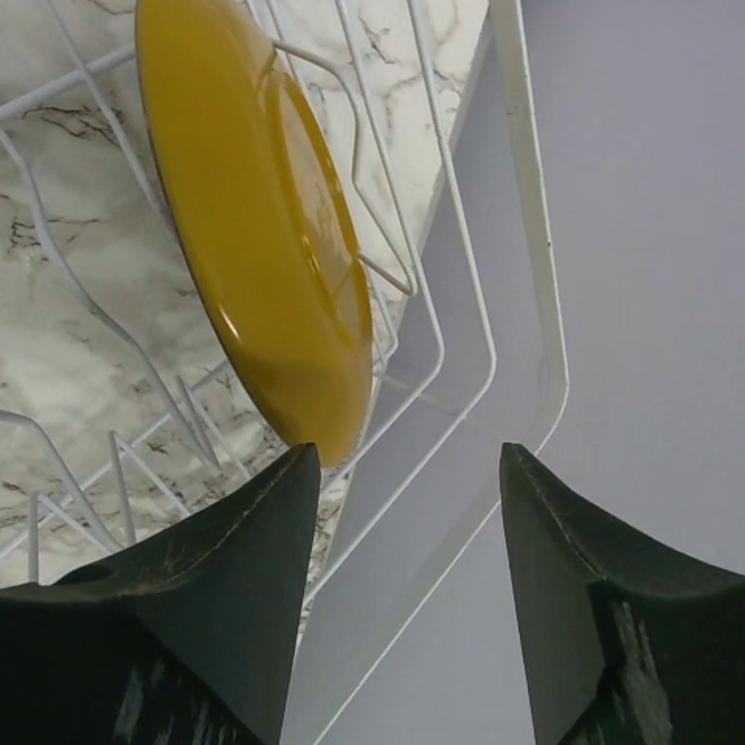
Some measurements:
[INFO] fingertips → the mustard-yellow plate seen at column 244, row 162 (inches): 3.0
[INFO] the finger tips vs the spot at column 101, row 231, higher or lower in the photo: lower
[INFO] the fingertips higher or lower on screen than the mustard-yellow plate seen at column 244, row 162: lower
